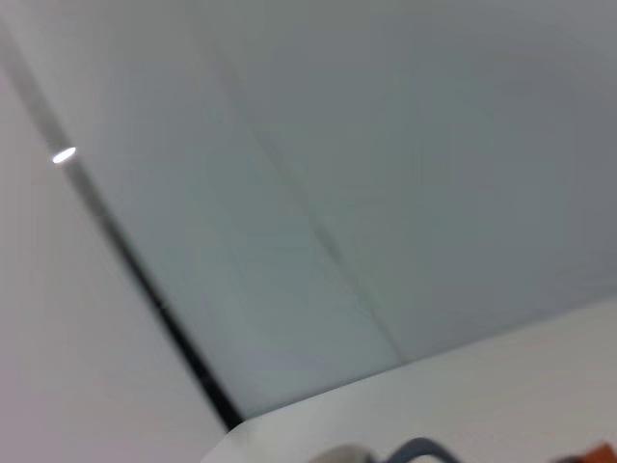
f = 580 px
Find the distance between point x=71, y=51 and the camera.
0.901 meters
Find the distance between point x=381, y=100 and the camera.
0.627 meters
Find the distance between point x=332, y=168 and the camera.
0.696 meters
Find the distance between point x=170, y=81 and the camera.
0.806 meters
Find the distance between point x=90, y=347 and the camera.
0.889 meters
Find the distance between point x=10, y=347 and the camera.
0.820 meters
